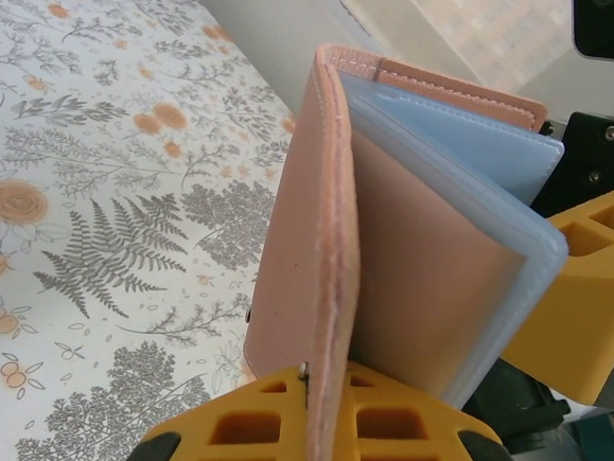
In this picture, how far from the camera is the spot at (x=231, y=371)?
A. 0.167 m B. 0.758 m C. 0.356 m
C. 0.356 m

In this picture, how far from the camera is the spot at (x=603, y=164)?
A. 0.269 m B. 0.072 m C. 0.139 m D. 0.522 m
C. 0.139 m

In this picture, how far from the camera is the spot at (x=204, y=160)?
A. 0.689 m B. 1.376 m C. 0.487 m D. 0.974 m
C. 0.487 m

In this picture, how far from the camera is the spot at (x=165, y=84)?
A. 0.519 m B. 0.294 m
A. 0.519 m

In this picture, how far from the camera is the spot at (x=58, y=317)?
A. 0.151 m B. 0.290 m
B. 0.290 m

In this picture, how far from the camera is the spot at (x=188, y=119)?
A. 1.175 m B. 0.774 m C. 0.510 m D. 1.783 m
C. 0.510 m

